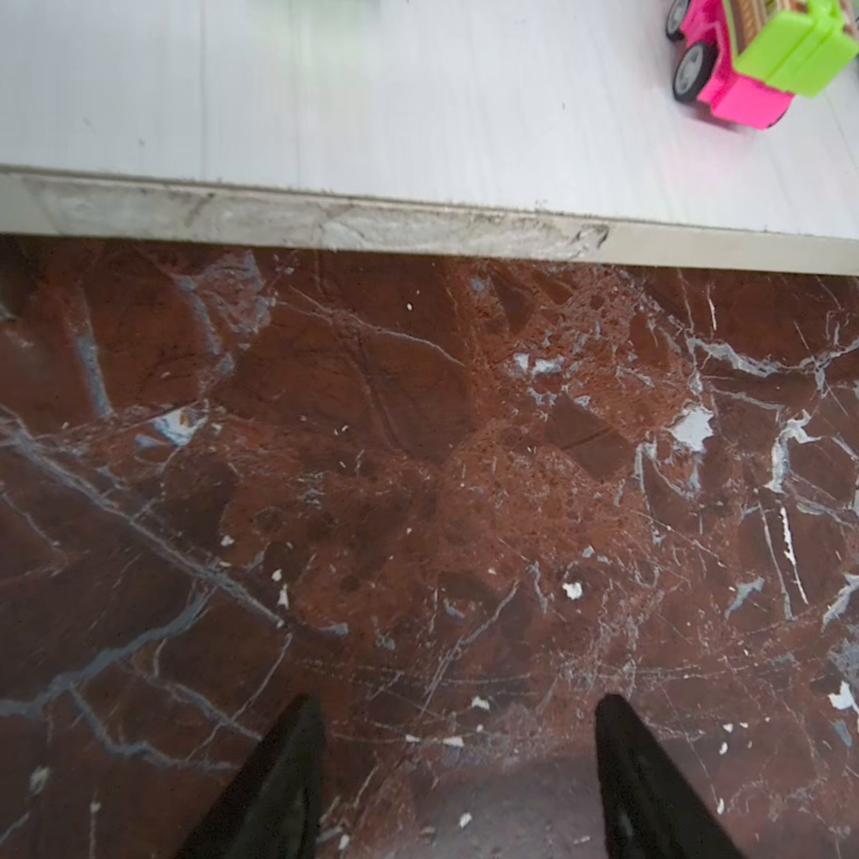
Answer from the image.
For the fingertips to be even with the pink car at [762, 43], the arm must advance 8.3 centimetres.
To reach the pink car at [762, 43], the hand has to go right.
In the gripper's camera frame, the direction toward the pink car at [762, 43] is up.
